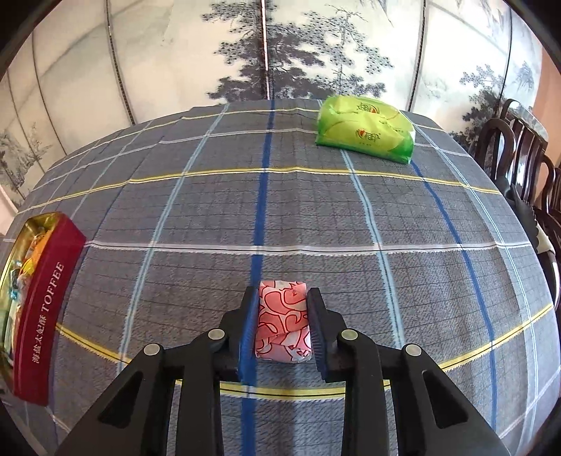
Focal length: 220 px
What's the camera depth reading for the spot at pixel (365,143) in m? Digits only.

0.245

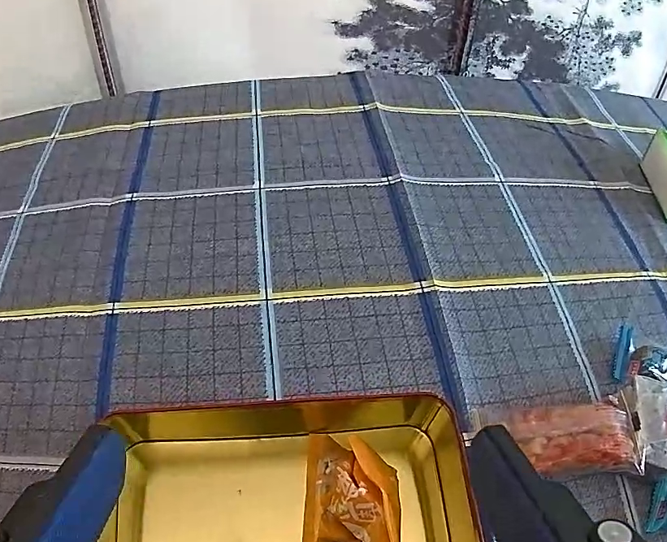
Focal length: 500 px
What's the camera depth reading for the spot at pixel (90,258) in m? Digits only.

0.340

